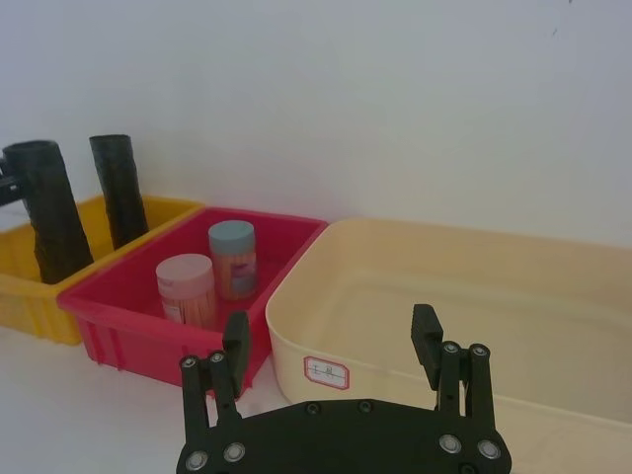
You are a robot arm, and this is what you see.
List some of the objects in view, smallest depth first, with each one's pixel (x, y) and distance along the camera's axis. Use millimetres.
1. red plastic bin: [117, 309], 312 mm
2. pink lid jar: [186, 281], 332 mm
3. yellow plastic bin: [28, 304], 358 mm
4. black cylinder: [61, 248], 405 mm
5. beige plastic bin: [554, 317], 406 mm
6. black cylinder: [113, 155], 455 mm

